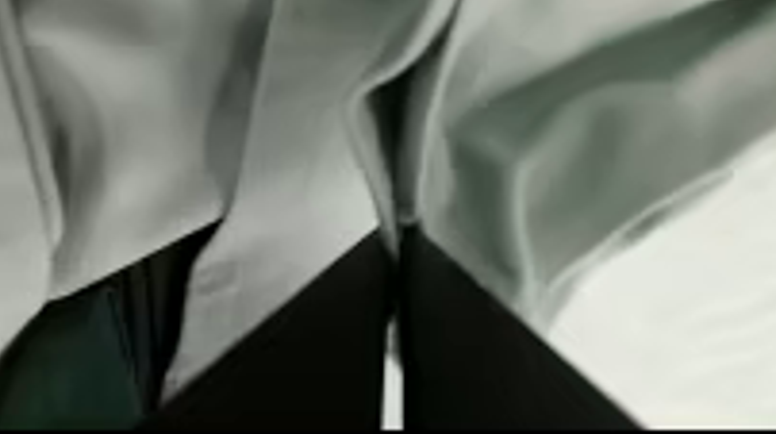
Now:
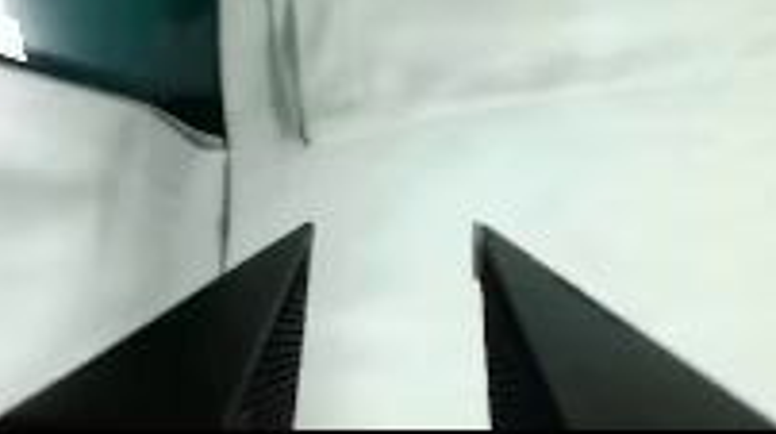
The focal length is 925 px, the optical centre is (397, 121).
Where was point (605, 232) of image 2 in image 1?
out of view
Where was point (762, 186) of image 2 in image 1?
out of view
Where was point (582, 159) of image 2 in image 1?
out of view
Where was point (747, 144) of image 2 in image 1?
out of view
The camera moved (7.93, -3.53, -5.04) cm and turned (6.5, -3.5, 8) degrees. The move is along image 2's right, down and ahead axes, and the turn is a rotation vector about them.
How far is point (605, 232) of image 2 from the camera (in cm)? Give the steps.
Match in image 1: out of view, so can't triangulate
Estimated depth ≈ 29.8 cm
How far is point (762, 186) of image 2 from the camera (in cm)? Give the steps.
Match in image 1: out of view, so can't triangulate
Estimated depth ≈ 31.1 cm
